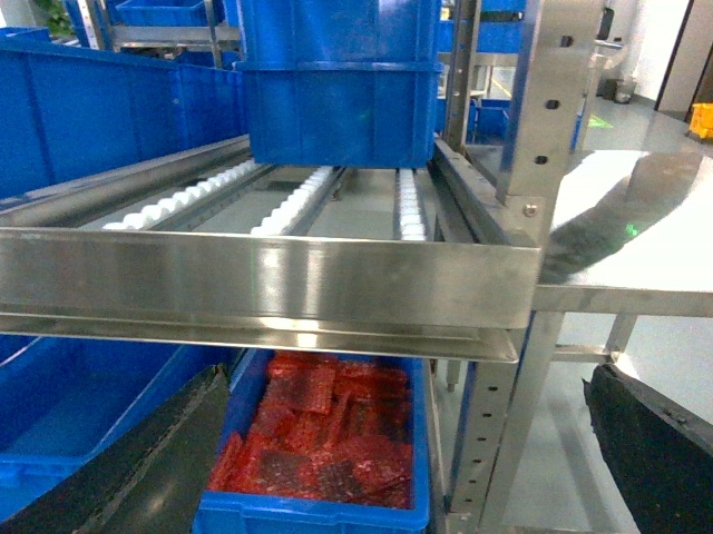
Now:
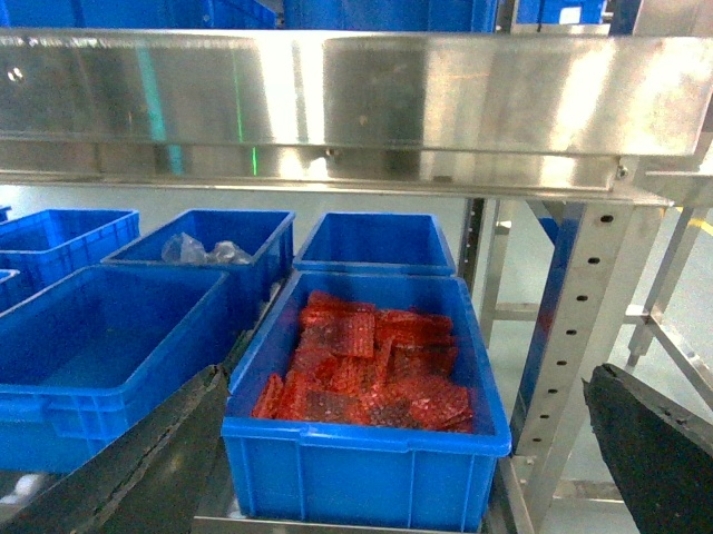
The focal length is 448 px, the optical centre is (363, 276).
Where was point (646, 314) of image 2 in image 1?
[607, 353]
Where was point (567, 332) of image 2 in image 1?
[484, 414]
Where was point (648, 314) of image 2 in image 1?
[609, 353]
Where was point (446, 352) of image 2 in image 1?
[399, 406]
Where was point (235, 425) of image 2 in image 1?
hidden
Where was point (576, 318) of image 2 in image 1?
[490, 404]
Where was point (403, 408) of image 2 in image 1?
[348, 470]
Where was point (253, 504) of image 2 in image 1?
out of view
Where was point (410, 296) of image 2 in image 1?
hidden
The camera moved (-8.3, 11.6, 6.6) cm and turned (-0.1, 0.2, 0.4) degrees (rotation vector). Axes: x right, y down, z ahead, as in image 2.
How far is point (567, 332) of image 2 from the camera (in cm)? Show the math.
Match in image 1: (484, 414)
Lens distortion: small
With the camera's turn undone = (484, 414) rotated by (0.1, -0.2, -0.4) degrees = (483, 412)
Parallax in x = 483 - 567 = -84 px
Pixels from centre = 483 - 363 = 120 px
Depth = (focal length · move right - pixels from centre · move ahead) / parallax = (448 · (-8.3) - 120 · 6.6) / (-84) = (-3718.4 - 792) / (-84) = -4510.4 / (-84) = 53.7 cm
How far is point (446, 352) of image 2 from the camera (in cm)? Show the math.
Match in image 1: (399, 406)
Lens distortion: small
With the camera's turn undone = (399, 406) rotated by (0.1, -0.2, -0.4) degrees = (398, 405)
Parallax in y = 405 - 352 = 53 px
Pixels from centre = 405 - 276 = 129 px
Depth = (focal length · move down - pixels from centre · move ahead) / parallax = (448 · 11.6 - 129 · 6.6) / 53 = (5196.8 - 851.4) / 53 = 4345.4 / 53 = 82.0 cm
